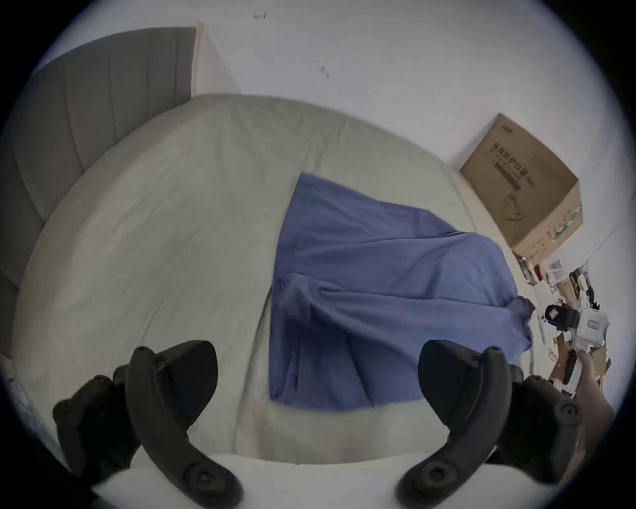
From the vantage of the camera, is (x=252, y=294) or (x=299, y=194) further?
(x=299, y=194)

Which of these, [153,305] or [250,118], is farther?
[250,118]

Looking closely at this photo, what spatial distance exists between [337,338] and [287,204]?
7.24 inches

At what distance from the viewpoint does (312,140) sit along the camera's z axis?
41.0cm

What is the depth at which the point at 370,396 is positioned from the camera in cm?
14.3

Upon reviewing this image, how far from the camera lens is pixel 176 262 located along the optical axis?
0.166 meters

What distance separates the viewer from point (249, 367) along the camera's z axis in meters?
0.137

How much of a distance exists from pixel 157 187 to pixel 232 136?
0.212 meters

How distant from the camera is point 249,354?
0.468ft

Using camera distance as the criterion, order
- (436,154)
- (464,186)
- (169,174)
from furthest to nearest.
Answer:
1. (436,154)
2. (464,186)
3. (169,174)

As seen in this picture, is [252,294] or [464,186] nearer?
[252,294]

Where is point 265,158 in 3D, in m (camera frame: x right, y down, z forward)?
(-0.095, -0.175, 0.312)

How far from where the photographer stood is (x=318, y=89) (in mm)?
635

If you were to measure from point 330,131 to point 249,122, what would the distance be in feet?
0.777

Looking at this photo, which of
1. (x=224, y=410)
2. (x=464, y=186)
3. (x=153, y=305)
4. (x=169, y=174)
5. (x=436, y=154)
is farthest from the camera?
(x=436, y=154)

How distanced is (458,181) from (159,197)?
1.052 m

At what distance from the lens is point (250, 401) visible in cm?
12.0

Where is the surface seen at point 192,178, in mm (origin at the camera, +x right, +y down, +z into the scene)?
(-194, -119, 238)

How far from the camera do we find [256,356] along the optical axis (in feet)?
0.472

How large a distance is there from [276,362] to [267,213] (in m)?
0.176

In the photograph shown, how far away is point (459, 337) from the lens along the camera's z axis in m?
0.205

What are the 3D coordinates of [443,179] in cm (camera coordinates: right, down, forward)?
(47.8, -28.7, 58.8)

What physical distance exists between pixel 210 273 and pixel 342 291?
0.138 m
